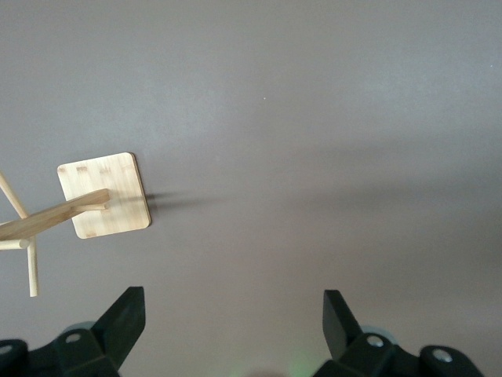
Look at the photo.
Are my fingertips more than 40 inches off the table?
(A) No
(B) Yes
(A) No
